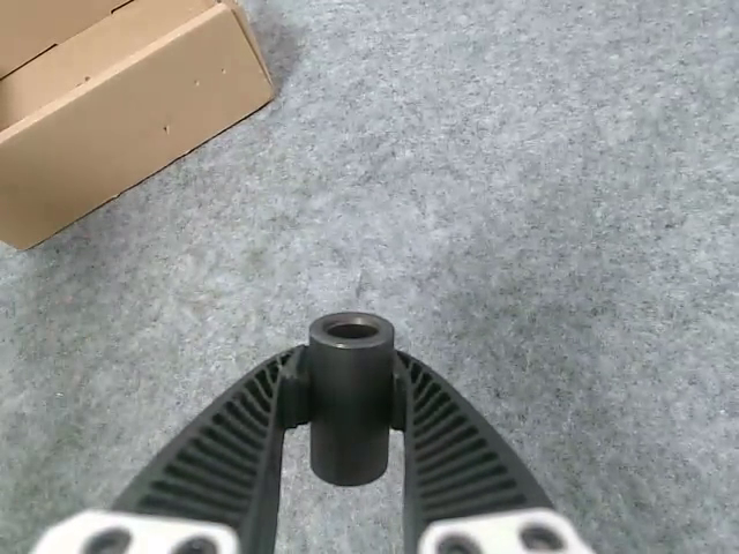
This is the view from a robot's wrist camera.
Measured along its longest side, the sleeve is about 43 mm.
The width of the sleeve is 19 mm.
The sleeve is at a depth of 122 mm.
